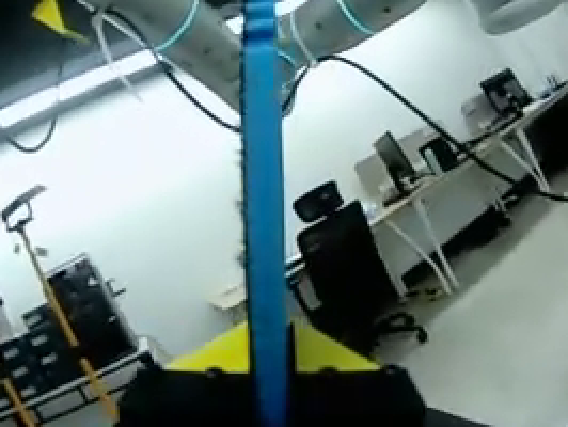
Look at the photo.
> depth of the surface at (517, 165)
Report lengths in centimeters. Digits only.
403.2
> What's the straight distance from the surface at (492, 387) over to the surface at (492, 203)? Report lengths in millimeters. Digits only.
2567
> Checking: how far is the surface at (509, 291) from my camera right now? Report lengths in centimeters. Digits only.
245.2
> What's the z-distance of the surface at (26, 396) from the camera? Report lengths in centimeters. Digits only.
232.2
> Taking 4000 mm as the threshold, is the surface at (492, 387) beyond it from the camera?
no
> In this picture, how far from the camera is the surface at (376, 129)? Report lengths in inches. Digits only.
146.5
